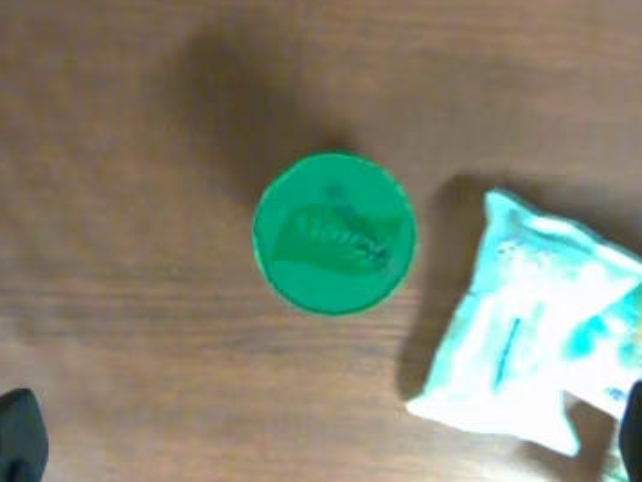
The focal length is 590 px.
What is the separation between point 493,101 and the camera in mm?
307

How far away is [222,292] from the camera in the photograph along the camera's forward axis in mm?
321

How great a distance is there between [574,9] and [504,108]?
0.211ft

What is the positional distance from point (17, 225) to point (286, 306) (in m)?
0.15

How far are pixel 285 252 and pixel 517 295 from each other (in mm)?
114

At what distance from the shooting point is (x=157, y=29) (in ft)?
1.00

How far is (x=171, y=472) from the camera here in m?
0.33

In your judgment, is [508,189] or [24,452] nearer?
[24,452]

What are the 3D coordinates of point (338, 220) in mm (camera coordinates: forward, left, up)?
(231, -7, 8)

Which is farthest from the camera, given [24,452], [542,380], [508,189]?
[508,189]

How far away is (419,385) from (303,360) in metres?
0.07

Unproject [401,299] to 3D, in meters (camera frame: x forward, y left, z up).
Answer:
(0.320, -0.044, -0.032)

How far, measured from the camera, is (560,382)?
0.953ft

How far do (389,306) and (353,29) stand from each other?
15.0 cm

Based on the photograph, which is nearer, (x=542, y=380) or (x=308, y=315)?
(x=542, y=380)

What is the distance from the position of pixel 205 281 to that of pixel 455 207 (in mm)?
141

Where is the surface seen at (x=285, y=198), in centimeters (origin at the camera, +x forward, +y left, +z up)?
(23.1, 1.4, 1.7)

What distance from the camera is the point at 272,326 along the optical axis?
0.32 metres

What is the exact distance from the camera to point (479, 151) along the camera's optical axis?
1.016 ft

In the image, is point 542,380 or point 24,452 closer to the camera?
point 24,452

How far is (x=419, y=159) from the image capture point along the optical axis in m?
0.31

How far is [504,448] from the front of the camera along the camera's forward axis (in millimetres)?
329

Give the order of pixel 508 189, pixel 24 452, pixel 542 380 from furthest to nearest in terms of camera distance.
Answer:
pixel 508 189, pixel 542 380, pixel 24 452
